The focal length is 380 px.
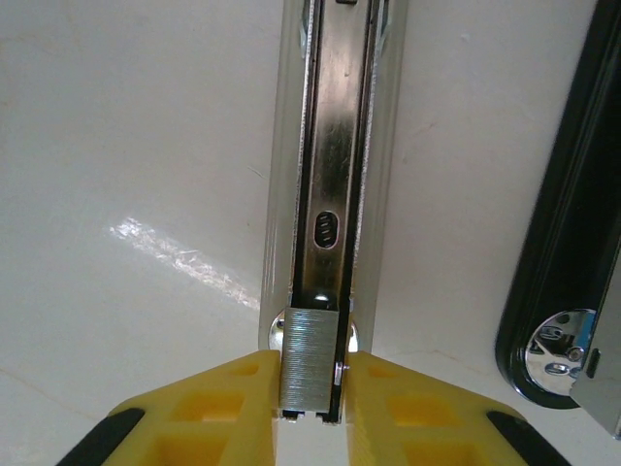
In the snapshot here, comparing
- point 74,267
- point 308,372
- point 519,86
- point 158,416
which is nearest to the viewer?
point 158,416

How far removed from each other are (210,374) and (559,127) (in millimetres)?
115

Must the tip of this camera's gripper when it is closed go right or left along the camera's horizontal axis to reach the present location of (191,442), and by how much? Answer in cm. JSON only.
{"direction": "left", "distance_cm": 1.9}

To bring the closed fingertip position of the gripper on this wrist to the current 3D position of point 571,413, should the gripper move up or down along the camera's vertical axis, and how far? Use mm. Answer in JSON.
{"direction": "down", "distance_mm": 28}

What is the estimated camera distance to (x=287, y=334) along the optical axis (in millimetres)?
86

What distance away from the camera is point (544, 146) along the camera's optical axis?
4.36 inches

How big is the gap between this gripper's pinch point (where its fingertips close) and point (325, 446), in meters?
0.063

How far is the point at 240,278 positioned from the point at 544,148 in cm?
10.2

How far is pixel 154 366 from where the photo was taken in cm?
13.7

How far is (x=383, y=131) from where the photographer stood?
0.113 m

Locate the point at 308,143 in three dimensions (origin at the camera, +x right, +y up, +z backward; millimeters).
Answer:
(0, 20, -83)

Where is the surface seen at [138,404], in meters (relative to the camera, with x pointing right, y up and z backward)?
(-0.029, -0.029, -0.065)

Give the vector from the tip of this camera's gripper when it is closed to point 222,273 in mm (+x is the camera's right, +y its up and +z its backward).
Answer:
(-30, 20, -33)

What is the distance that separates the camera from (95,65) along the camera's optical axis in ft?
0.379

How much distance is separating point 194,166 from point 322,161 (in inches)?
2.09

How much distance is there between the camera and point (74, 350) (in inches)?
5.43

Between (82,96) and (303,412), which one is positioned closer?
(303,412)

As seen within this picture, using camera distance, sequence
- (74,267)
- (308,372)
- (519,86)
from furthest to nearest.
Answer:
(74,267)
(519,86)
(308,372)

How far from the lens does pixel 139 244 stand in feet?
0.416

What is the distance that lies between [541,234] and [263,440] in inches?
3.87

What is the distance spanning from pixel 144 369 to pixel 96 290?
0.033m

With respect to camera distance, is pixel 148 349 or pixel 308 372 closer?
pixel 308 372

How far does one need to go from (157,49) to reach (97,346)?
0.103 metres

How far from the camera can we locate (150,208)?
0.406 feet

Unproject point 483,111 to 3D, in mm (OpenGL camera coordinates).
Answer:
(51, 35, -110)

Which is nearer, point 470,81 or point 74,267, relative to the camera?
point 470,81

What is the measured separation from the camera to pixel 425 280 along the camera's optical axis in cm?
12.2
